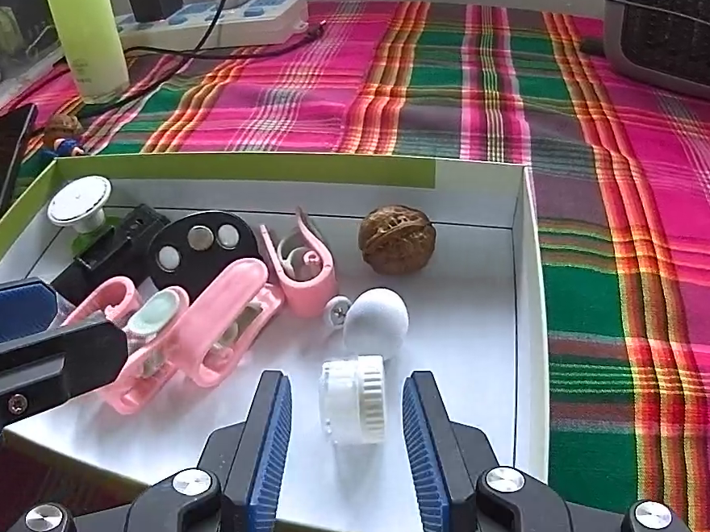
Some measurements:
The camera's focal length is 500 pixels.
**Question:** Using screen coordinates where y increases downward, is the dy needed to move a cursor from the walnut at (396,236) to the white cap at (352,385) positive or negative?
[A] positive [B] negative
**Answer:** [A] positive

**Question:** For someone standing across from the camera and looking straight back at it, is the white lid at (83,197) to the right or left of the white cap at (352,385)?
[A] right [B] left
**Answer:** [A] right

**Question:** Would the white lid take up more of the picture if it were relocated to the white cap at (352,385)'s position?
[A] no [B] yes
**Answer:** [B] yes

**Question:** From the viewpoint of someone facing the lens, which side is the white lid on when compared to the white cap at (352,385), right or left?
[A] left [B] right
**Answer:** [B] right

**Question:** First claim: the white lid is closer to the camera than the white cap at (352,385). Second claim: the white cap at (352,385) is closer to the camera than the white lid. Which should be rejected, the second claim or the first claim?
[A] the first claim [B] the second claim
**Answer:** [A] the first claim

